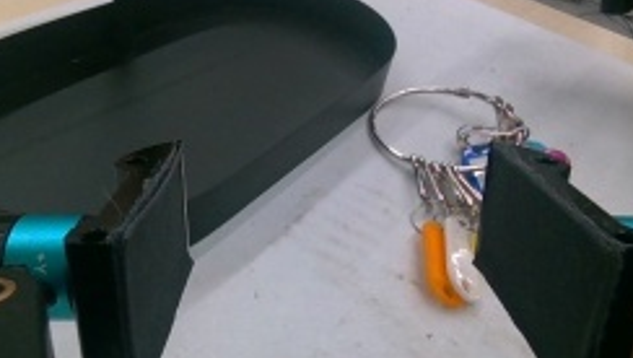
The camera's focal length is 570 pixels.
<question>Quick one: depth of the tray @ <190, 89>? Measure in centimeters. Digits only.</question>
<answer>33.6</answer>
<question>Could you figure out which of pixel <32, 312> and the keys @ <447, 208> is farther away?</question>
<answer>keys @ <447, 208></answer>
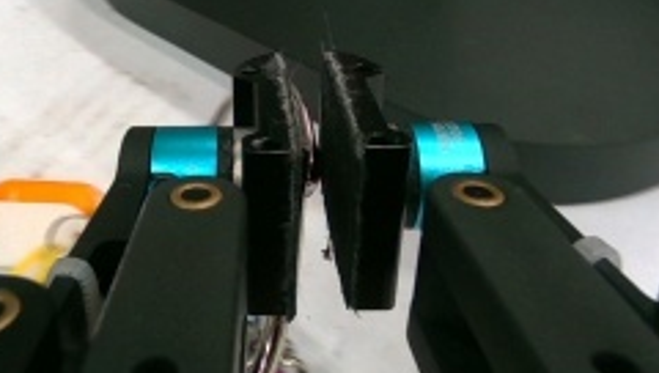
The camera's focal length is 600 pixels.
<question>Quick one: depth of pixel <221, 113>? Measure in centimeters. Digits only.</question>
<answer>22.1</answer>
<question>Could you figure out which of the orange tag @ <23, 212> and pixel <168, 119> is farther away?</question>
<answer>pixel <168, 119></answer>
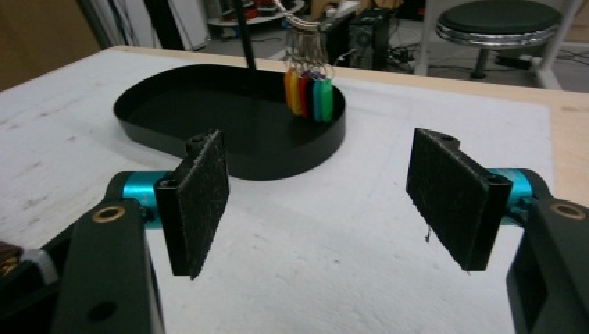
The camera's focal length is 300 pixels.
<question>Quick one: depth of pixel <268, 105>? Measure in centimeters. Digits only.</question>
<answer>37.7</answer>
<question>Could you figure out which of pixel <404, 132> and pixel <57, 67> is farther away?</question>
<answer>pixel <57, 67></answer>
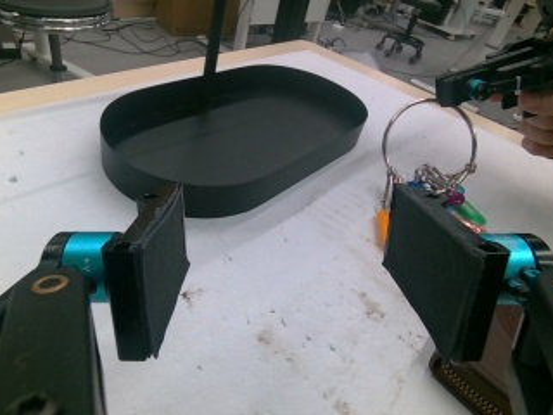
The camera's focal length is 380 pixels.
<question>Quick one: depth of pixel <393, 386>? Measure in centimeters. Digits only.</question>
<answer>20.5</answer>
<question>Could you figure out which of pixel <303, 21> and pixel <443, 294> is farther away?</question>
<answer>pixel <303, 21></answer>
